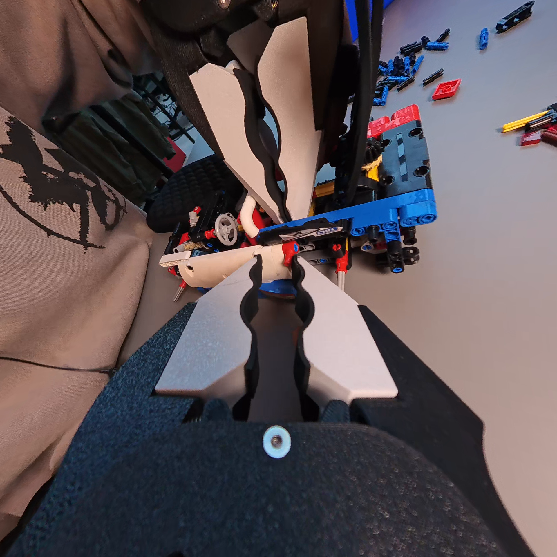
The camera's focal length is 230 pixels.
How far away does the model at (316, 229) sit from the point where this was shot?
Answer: roughly 12.7 centimeters
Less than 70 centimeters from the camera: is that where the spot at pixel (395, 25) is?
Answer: yes
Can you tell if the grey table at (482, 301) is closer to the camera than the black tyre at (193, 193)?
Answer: yes
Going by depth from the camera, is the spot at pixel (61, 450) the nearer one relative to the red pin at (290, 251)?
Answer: no
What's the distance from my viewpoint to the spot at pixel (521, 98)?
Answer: roughly 16.4 centimeters
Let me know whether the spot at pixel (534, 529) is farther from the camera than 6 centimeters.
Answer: yes
